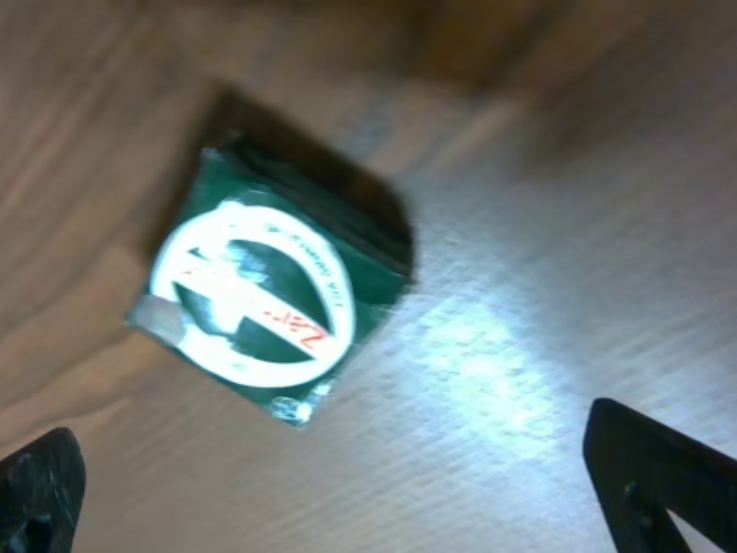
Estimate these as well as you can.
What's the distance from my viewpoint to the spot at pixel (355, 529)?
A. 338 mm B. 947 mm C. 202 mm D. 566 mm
C. 202 mm
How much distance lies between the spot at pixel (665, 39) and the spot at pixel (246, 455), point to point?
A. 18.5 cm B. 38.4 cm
A. 18.5 cm
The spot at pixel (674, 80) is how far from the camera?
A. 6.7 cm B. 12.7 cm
B. 12.7 cm
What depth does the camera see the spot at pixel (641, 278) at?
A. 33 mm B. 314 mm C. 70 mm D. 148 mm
D. 148 mm
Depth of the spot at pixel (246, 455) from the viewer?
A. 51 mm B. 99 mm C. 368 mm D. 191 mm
D. 191 mm
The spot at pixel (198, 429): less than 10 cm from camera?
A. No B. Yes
A. No
